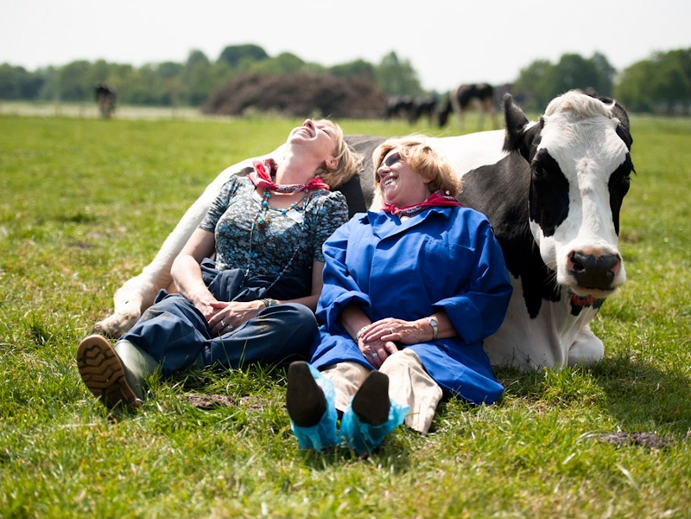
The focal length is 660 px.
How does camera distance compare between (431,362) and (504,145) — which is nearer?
(431,362)

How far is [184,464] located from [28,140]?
19.5 metres

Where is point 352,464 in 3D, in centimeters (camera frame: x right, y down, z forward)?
(3, 86, 279)

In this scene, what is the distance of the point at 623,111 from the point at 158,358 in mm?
3185

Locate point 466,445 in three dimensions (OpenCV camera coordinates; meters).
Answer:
(0.55, 0.84, 3.01)

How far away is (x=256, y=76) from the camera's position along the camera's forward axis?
71.3m

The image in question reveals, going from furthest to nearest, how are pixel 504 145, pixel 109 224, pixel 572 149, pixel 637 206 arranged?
pixel 637 206, pixel 109 224, pixel 504 145, pixel 572 149

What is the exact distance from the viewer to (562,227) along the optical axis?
3620 millimetres

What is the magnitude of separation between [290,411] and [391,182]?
1.72 metres

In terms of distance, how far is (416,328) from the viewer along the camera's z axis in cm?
352

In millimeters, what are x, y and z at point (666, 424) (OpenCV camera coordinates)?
(1611, 826, 3340)

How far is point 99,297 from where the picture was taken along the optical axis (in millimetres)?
5324

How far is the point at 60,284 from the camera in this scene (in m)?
5.67

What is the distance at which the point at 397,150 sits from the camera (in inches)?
162

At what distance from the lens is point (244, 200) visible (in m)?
4.42

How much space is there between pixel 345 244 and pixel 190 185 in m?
8.61

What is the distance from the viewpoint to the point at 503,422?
3234 millimetres

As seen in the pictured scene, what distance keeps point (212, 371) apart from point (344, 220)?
131cm

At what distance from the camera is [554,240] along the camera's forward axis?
3676 millimetres

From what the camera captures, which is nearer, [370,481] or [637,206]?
[370,481]

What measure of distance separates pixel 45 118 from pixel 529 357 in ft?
112

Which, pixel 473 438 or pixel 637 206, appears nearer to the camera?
pixel 473 438

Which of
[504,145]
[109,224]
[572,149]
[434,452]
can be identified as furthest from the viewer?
[109,224]
